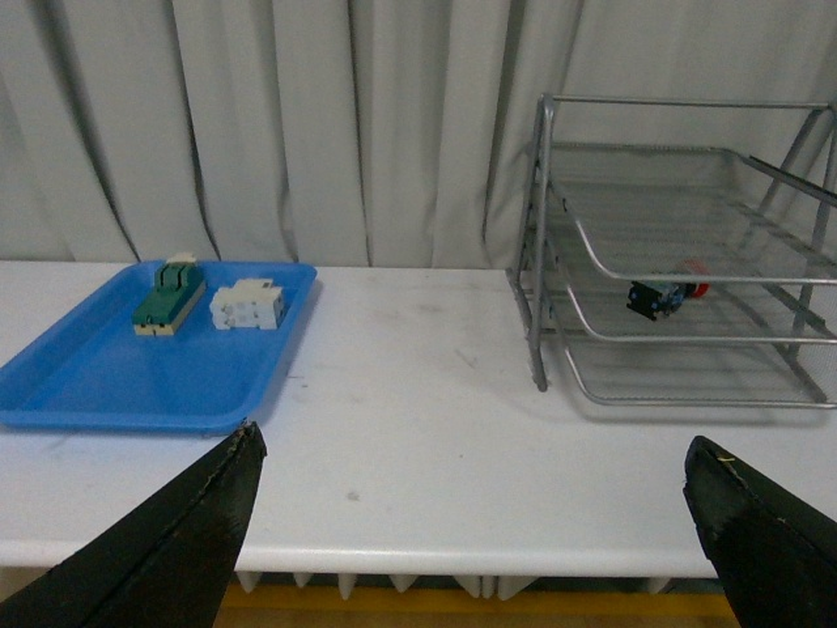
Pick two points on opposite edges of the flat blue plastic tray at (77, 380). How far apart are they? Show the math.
Real size ≈ 27.0 cm
Edge pixels: (32, 343), (284, 349)
Size in the image = √((284 - 32)² + (349 - 343)²) = 252 px
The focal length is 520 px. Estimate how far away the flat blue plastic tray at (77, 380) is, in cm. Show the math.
Depth = focal length · real size / size in the image = 520 · 27.0 / 252 = 55.7 cm
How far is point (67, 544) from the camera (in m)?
0.378
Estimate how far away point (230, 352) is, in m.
0.587
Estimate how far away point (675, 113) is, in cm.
63.4
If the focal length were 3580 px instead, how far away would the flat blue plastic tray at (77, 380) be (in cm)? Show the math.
Depth = focal length · real size / size in the image = 3580 · 27.0 / 252 = 383.6 cm
